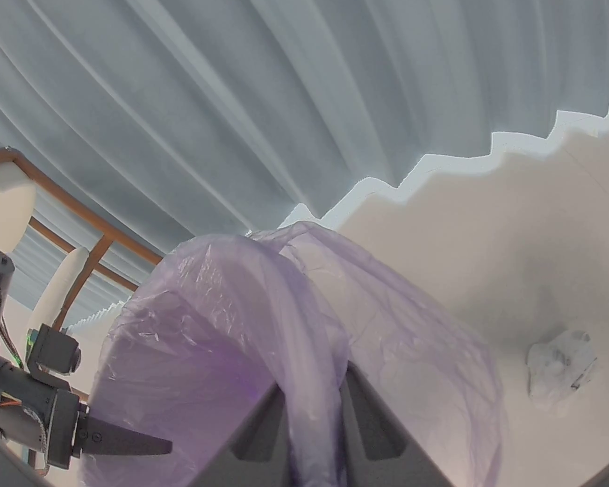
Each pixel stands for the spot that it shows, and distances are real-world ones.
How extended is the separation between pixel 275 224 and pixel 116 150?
1.636ft

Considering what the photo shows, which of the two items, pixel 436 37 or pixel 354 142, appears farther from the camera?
pixel 354 142

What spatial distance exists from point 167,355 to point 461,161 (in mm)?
666

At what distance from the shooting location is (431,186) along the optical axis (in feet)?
1.78

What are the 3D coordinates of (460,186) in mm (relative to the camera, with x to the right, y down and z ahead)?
(364, -134, 489)

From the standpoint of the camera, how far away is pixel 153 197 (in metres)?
0.62

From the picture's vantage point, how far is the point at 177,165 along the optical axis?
2.075ft

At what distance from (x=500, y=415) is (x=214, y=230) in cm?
81.7

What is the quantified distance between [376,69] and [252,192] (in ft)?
1.42

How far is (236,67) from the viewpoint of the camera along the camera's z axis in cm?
39.0

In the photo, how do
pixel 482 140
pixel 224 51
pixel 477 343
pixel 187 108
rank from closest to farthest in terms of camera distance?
1. pixel 477 343
2. pixel 224 51
3. pixel 482 140
4. pixel 187 108

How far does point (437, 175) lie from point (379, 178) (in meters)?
0.15

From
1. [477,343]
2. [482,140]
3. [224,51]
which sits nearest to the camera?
[477,343]

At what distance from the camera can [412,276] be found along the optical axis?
0.45 metres

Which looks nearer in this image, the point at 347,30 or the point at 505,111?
the point at 347,30

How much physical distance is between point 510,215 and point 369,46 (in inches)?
16.96

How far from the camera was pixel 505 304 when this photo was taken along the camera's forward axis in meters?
0.31

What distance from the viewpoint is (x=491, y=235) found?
0.39m

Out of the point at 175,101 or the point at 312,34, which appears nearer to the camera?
the point at 312,34

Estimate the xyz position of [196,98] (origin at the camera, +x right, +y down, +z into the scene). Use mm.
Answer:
(-257, -337, 490)

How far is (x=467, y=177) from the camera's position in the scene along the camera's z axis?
0.49m

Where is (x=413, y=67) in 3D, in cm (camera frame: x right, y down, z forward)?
(21.6, -36.1, 39.3)

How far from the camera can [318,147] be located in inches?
21.80
